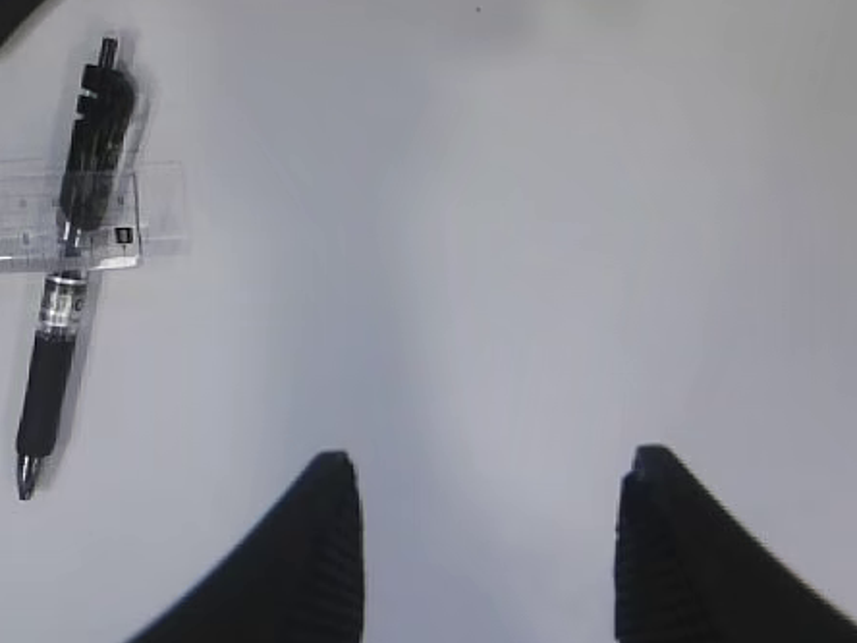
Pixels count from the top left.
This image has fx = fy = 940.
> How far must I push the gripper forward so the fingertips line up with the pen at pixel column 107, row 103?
18.9 centimeters
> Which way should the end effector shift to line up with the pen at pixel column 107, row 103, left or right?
left
